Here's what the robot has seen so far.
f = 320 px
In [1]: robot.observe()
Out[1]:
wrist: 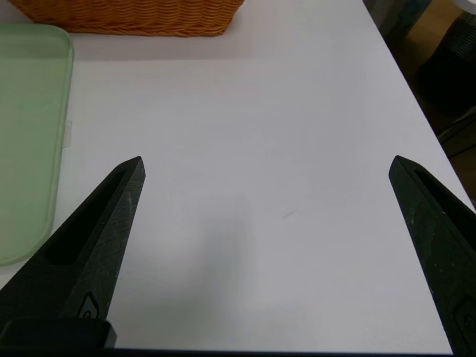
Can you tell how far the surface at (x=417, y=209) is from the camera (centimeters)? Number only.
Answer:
10
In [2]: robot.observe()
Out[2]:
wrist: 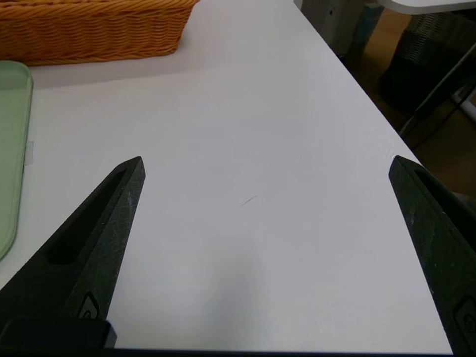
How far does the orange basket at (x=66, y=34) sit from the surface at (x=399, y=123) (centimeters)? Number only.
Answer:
147
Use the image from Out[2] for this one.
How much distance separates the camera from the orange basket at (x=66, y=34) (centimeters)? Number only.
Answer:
36
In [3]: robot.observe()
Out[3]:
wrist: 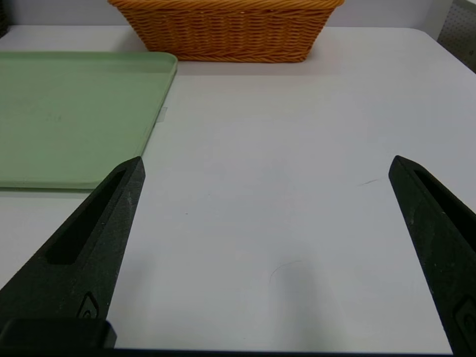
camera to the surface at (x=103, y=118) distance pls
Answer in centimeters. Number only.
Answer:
34
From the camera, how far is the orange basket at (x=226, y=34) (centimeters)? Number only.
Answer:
42
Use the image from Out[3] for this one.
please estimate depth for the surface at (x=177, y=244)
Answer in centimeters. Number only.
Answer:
22
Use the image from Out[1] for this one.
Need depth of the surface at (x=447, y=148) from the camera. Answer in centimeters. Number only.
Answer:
135
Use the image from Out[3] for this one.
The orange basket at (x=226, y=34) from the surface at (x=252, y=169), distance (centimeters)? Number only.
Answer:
23
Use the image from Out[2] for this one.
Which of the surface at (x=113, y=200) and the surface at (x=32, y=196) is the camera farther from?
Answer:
surface at (x=32, y=196)
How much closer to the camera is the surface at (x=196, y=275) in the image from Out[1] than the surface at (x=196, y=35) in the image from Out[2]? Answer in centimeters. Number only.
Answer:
21
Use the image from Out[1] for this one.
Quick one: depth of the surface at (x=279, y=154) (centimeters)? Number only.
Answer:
33
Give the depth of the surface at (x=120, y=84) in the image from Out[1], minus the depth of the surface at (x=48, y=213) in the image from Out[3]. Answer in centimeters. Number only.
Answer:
10
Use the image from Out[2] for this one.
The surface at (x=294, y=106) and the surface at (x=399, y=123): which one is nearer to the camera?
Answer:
surface at (x=294, y=106)
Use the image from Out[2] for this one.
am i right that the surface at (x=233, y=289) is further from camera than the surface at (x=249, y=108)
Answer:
No.
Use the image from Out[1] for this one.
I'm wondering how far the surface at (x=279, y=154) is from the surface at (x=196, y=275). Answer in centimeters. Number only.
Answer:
14
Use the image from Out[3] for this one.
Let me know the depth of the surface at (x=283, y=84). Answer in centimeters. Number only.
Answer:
40
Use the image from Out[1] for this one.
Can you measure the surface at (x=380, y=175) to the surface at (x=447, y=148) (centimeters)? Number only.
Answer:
127
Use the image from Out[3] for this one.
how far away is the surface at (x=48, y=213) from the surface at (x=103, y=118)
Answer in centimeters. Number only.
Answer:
13
